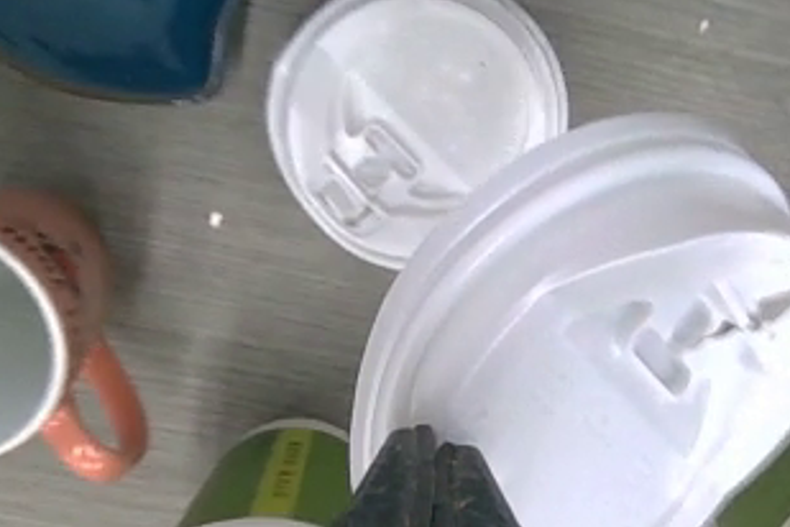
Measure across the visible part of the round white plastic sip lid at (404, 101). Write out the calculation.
Real span ≈ 8.7 cm
Endpoints: (294, 193), (518, 7)
Span in pixels = sqrt((518 - 294)^2 + (193 - 7)^2) = 291 px
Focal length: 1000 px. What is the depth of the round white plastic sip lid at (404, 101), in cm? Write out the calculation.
Depth = focal length * real span / span in pixels = 1000 * 8.7 / 291 = 29.9 cm
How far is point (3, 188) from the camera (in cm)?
31.0
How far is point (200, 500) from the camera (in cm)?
31.1
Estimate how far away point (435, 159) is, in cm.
30.5
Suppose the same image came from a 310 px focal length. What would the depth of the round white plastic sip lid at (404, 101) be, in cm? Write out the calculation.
Depth = focal length * real span / span in pixels = 310 * 8.7 / 291 = 9.3 cm
